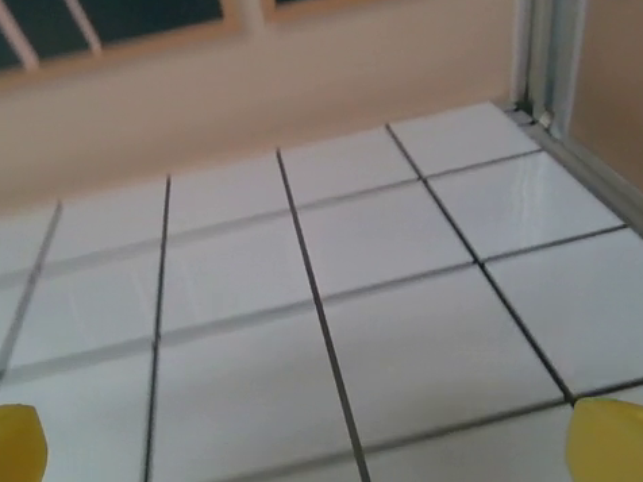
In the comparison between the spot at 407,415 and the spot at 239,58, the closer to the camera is the spot at 407,415.
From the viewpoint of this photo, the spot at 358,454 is 10 inches away.
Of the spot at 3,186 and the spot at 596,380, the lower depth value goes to the spot at 596,380.
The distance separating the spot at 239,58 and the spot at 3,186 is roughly 10 inches.
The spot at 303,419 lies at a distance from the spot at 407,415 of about 2 inches.
